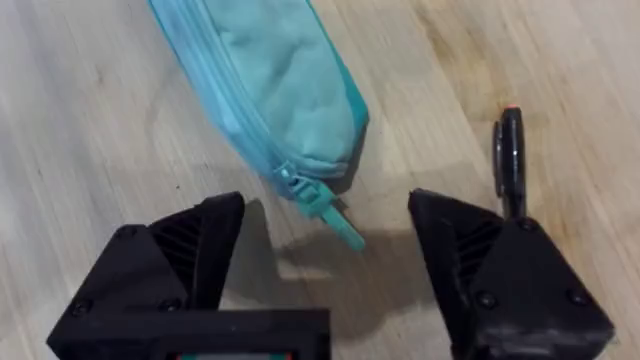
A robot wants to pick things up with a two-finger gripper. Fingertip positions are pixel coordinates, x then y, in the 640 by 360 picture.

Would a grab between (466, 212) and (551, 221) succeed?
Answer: No

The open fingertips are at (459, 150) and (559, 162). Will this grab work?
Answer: Yes

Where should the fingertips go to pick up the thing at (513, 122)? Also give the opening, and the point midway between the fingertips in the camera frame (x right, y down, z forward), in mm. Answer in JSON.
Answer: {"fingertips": [[479, 161], [539, 161]], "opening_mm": 36, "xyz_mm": [113, -8, 225]}

